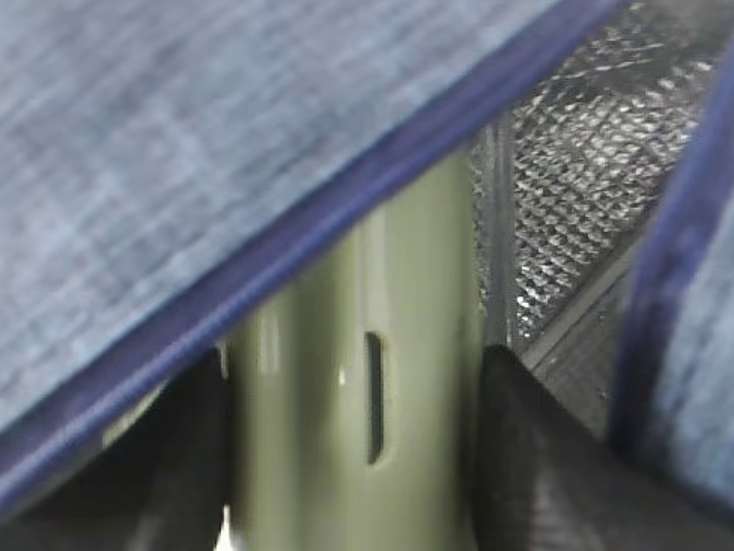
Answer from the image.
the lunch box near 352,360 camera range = 9cm
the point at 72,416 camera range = 7cm
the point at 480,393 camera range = 10cm
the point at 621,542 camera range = 7cm
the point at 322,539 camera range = 10cm
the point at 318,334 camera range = 10cm
